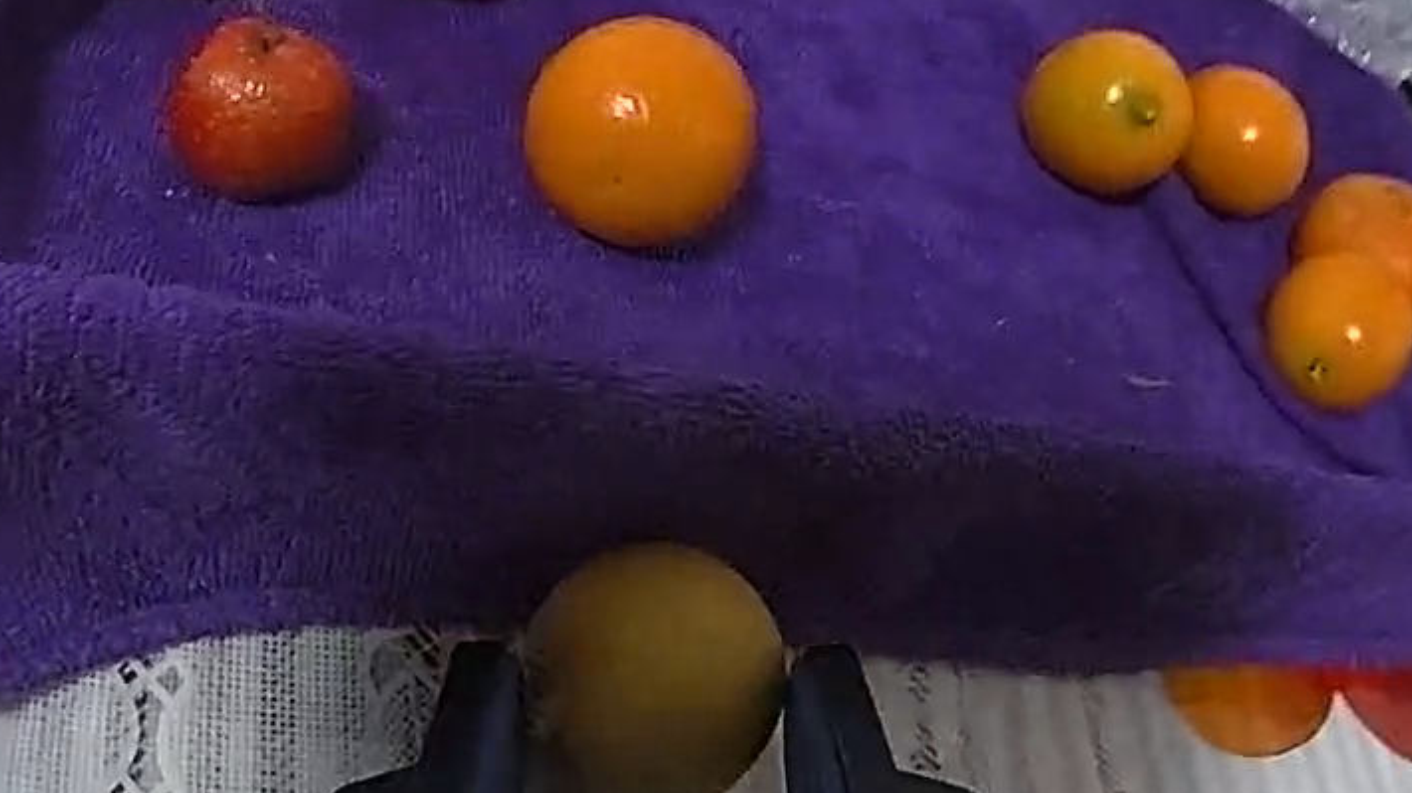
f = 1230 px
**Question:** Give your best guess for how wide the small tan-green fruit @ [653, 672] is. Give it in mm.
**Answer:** Just about 25 mm.

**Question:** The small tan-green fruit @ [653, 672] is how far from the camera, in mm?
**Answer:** It's about 113 mm away.

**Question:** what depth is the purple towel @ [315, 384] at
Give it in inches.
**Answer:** It's 4.1 in away.

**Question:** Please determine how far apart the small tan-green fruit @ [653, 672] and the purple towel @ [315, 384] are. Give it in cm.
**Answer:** Estimated: 4.1 cm.

